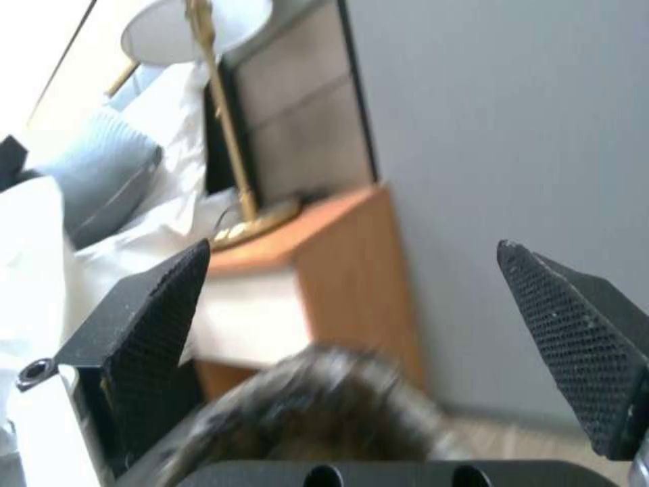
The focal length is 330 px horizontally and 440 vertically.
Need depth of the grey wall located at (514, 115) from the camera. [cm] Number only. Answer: 51.5
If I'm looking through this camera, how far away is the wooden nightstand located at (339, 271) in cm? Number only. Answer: 52.3
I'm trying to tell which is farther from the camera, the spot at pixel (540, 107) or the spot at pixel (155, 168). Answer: spot at pixel (155, 168)
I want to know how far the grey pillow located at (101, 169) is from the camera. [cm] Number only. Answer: 62.3
